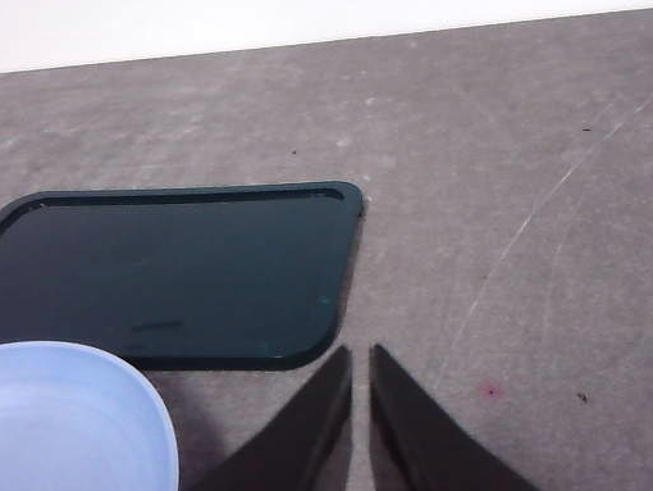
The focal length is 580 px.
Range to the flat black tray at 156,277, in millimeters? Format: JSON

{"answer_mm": 346}

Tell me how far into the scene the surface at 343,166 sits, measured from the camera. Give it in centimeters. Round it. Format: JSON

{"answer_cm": 43}

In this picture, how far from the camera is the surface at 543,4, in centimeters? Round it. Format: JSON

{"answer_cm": 64}

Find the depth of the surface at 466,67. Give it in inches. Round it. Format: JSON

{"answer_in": 22}

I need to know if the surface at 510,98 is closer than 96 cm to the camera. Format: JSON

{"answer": true}

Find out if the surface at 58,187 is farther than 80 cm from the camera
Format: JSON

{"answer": false}

